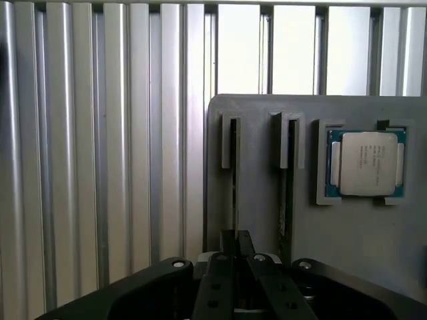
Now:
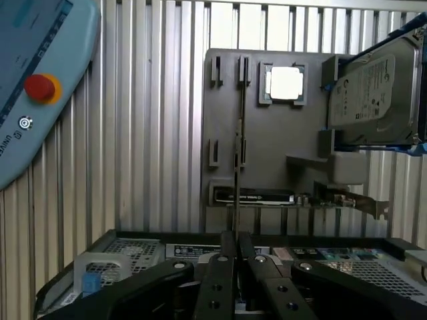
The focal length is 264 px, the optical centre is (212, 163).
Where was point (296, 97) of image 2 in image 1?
[391, 192]
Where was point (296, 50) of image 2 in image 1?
[383, 91]
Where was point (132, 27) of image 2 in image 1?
[68, 56]
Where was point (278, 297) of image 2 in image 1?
on the gripper
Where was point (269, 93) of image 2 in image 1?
[336, 185]
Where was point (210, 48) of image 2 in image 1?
[218, 93]
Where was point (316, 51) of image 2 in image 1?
[422, 90]
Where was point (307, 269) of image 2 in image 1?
on the gripper
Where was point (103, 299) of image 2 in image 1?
on the gripper
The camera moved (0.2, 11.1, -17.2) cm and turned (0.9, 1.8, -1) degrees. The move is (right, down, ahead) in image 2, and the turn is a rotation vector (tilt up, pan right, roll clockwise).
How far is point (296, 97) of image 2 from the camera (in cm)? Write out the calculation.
Same point in image 1: (391, 192)
Lens distortion: small
Without the rotation = (391, 192) rotated by (-0.9, -1.8, 1) degrees = (379, 199)
Parallax in y = 199 − 97 = 102 px
Pixels from centre = 199 − 163 = 36 px
Depth = (focal length × move down − pixels from centre × move ahead) / parallax = (264 × 11.1 − 36 × (-17.2)) / 102 = (2930.4 − (-619.2)) / 102 = 3549.6 / 102 = 34.8 cm
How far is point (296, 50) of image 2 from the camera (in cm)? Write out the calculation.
Same point in image 1: (383, 91)
Lens distortion: small
Without the rotation = (383, 91) rotated by (-0.9, -1.8, 1) degrees = (372, 100)
Parallax in x = 372 − 296 = 76 px
Pixels from centre = 372 − 212 = 160 px
Depth = (focal length × move right − pixels from centre × move ahead) / parallax = (264 × 0.2 − 160 × (-17.2)) / 76 = (52.8 − (-2752)) / 76 = 2804.8 / 76 = 36.9 cm
